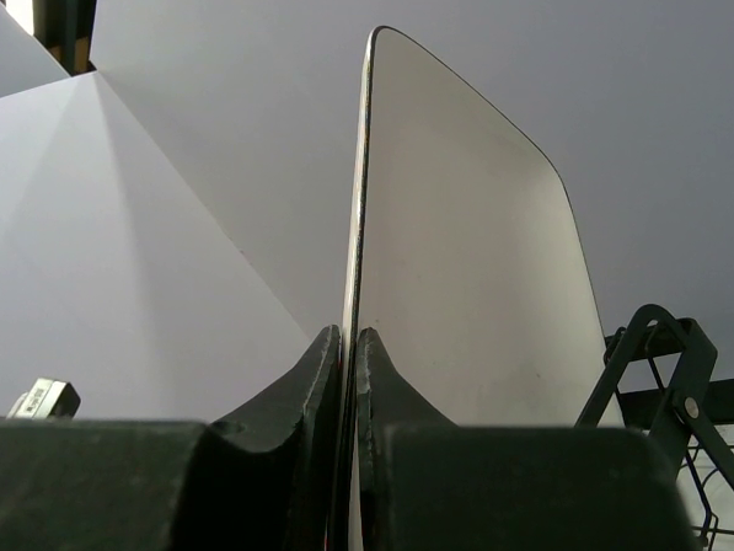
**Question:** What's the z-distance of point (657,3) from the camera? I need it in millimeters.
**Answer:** 363 millimeters from the camera.

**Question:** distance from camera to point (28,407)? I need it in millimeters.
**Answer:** Point (28,407) sits about 366 millimeters away.

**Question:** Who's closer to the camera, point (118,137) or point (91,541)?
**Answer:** Point (91,541) is nearer.

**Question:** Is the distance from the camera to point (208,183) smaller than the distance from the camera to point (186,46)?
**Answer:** No.

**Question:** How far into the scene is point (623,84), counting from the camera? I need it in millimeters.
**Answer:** Point (623,84) sits about 405 millimeters away.

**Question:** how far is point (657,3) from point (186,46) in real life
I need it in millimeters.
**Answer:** The distance is about 623 millimeters.

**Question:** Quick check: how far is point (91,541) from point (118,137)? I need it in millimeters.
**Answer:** That's roughly 1005 millimeters.

